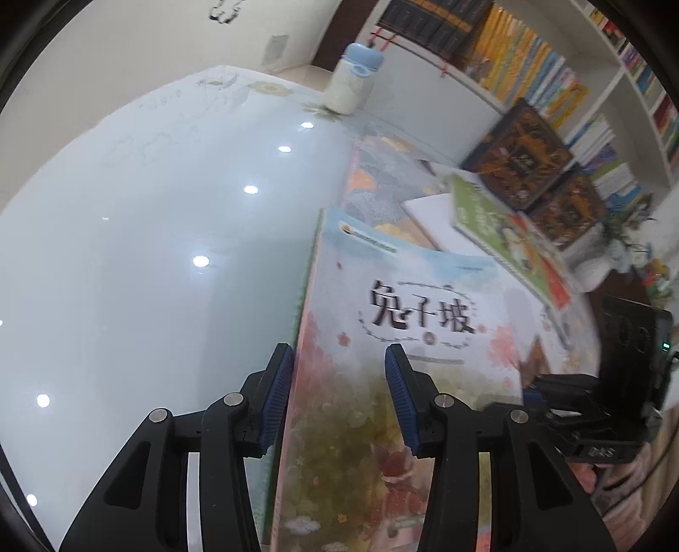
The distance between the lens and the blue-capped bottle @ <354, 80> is 33.0 cm.
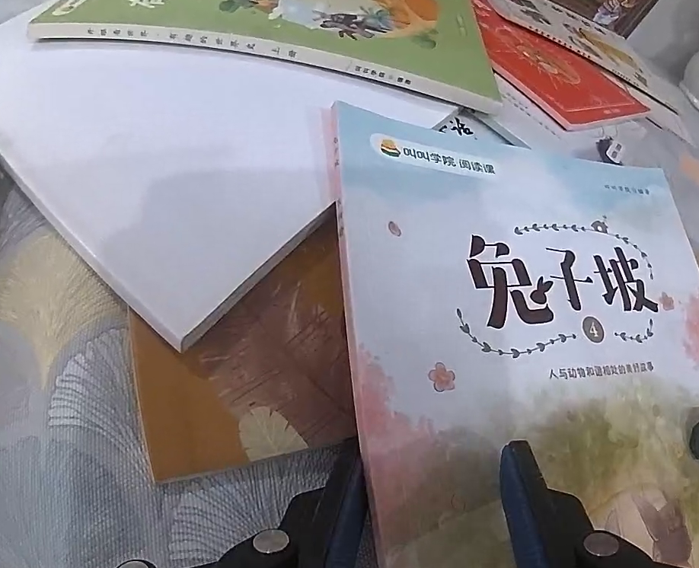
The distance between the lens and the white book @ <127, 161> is 14.1 cm.
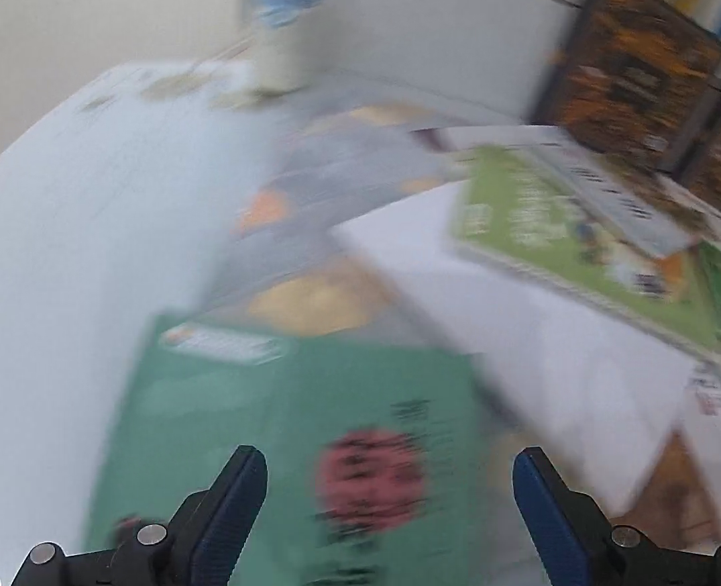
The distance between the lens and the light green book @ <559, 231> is 26.4 cm.
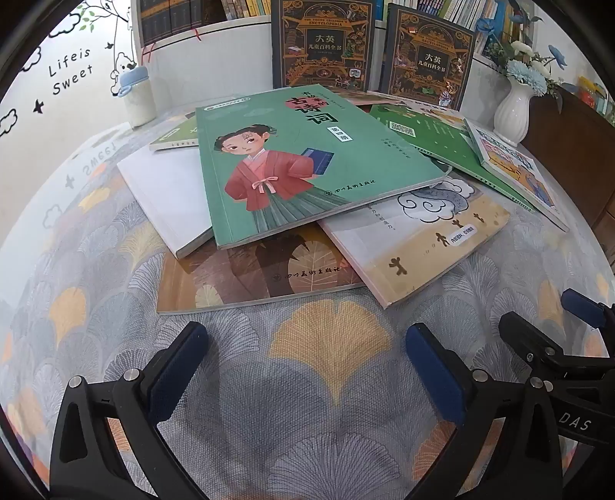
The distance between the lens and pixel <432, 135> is 22.0 cm.
